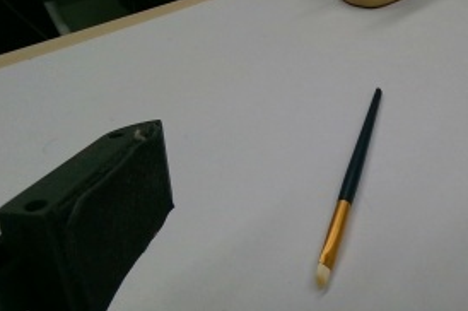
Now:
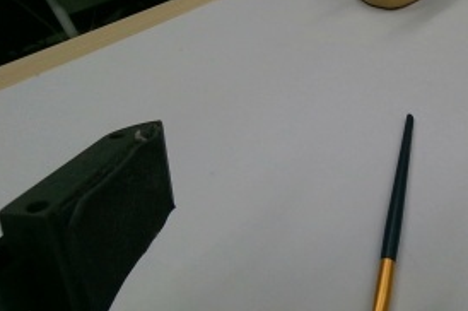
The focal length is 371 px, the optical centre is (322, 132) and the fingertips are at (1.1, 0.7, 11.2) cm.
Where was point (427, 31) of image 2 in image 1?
[404, 26]
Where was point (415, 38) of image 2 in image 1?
[392, 31]
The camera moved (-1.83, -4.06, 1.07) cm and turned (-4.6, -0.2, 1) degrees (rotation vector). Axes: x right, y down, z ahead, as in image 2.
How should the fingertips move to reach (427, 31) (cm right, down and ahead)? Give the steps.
In image 1: (404, 26)
Lens distortion: small
Corrected for the turn = (404, 26) rotated by (4.6, 0.2, -1) degrees = (405, -9)
Disparity in y = -9 - 31 = -40 px
Pixels from centre = -9 - 132 = -141 px
Depth = (focal length × move down - pixels from centre × move ahead) / disparity = (371 × (-4.06) - (-141) × 1.07) / (-40) = (-1506.26 - (-150.87)) / (-40) = -1355.39 / (-40) = 33.9 cm
Right of the camera = (x - centre x) × depth / focal length = (427 - 322) × 33.9 / 371 = 9.6 cm
Down from the camera = (y - centre y) × depth / focal length = (31 - 132) × 33.9 / 371 = -9.2 cm
Offset = (right, down, depth) - fingertips = (9.6, -9.2, 33.9) - (1.1, 0.7, 11.2) = (8.5, -9.9, 22.7) cm
Between the fingers? no
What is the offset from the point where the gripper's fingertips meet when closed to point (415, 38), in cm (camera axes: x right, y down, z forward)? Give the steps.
In image 1: (392, 31)
Lens distortion: small
Corrected for the turn = (392, 31) rotated by (4.6, 0.2, -1) degrees = (393, -3)
Disparity in y = -3 - 38 = -41 px
Pixels from centre = -3 - 132 = -135 px
Depth = (focal length × move down - pixels from centre × move ahead) / disparity = (371 × (-4.06) - (-135) × 1.07) / (-41) = (-1506.26 - (-144.45)) / (-41) = -1361.81 / (-41) = 33.2 cm
Right of the camera = (x - centre x) × depth / focal length = (415 - 322) × 33.2 / 371 = 8.3 cm
Down from the camera = (y - centre y) × depth / focal length = (38 - 132) × 33.2 / 371 = -8.4 cm
Offset = (right, down, depth) - fingertips = (8.3, -8.4, 33.2) - (1.1, 0.7, 11.2) = (7.2, -9.1, 22.0) cm
Between the fingers? no
